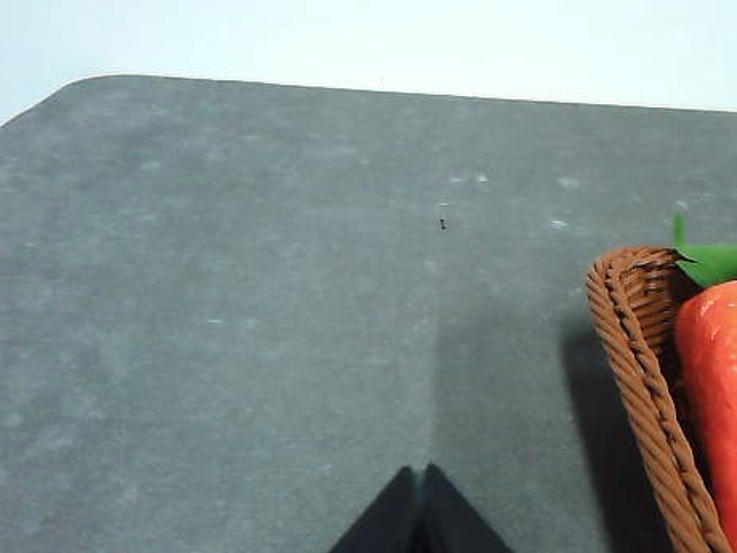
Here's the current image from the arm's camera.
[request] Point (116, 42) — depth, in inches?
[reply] 29 in
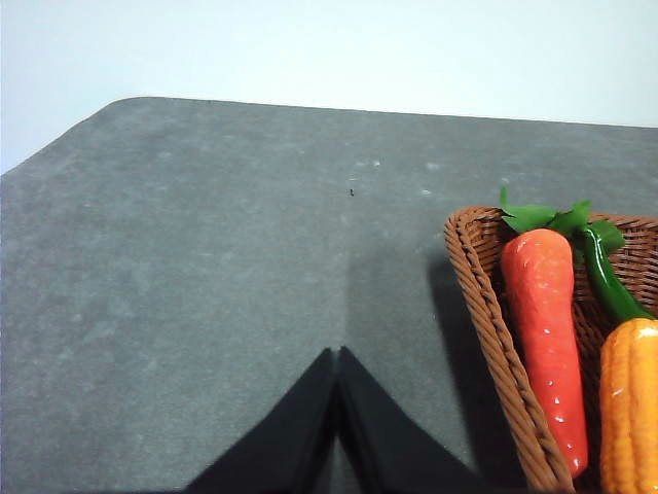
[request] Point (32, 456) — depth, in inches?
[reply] 9 in
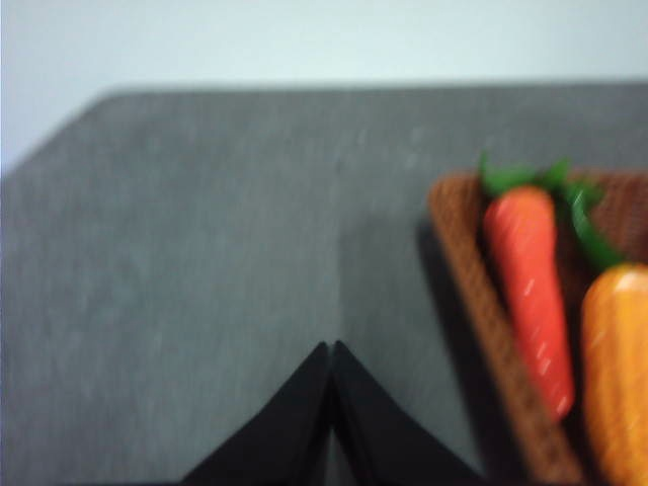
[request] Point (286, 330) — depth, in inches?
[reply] 12 in
